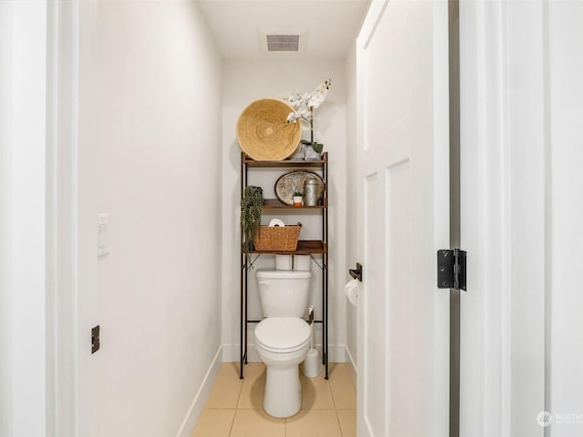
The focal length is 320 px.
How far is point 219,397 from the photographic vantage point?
201cm

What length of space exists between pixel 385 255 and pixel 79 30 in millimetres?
978

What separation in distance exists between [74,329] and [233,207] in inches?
76.5

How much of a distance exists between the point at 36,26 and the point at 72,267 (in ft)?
1.42

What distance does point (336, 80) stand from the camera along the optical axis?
2.53 m

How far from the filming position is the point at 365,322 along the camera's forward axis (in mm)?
1291

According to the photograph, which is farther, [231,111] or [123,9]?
[231,111]

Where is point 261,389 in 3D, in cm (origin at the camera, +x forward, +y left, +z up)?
(210, 20, -114)

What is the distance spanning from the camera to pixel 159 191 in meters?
1.30

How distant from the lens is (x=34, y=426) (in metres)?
0.55

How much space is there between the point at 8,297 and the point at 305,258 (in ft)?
6.29

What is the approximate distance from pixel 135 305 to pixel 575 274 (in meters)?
1.17

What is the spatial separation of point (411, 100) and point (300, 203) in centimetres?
151

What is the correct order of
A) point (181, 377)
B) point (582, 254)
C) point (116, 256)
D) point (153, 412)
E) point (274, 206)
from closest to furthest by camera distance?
1. point (582, 254)
2. point (116, 256)
3. point (153, 412)
4. point (181, 377)
5. point (274, 206)

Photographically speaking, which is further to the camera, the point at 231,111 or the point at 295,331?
the point at 231,111

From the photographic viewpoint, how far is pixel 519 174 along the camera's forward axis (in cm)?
58

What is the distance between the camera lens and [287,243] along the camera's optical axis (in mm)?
2236

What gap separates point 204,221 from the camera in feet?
6.54

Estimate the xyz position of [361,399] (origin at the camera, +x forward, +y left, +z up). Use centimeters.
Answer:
(135, -29, -77)

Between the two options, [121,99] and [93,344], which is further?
[121,99]

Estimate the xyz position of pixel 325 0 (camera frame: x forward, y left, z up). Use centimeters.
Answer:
(182, -19, 125)

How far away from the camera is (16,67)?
21.2 inches

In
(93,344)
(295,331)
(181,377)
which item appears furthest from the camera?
(295,331)
